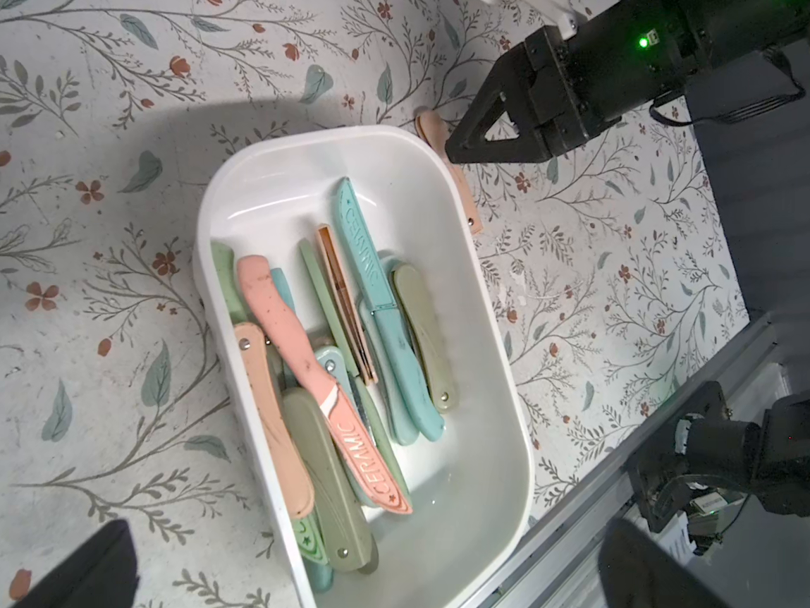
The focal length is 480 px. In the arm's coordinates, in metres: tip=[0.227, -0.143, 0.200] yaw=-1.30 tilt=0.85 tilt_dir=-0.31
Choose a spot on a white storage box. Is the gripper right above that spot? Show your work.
White storage box: at (264, 204)
Going straight down, the gripper lands at: (178, 443)
Error right in the image ≈ 0.040 m
Error up in the image ≈ 0.129 m
Image right, in the arm's axes = (cos(yaw), sin(yaw)) = (cos(-1.30), sin(-1.30)) = (0.267, -0.964)
Image up, in the arm's axes = (-sin(yaw), cos(yaw)) = (0.964, 0.267)
Move = error right × image right + error up × image up = 0.040 × (0.267, -0.964) + 0.129 × (0.964, 0.267) = (0.135, -0.004) m
New position = tip + move = (0.227, -0.143) + (0.135, -0.004) = (0.362, -0.147) m
Length of the move = √(0.135² + (-0.004)²) = 0.135 m
Lined up (within 0.02 m)? 0.135 ≥ 0.02, so no
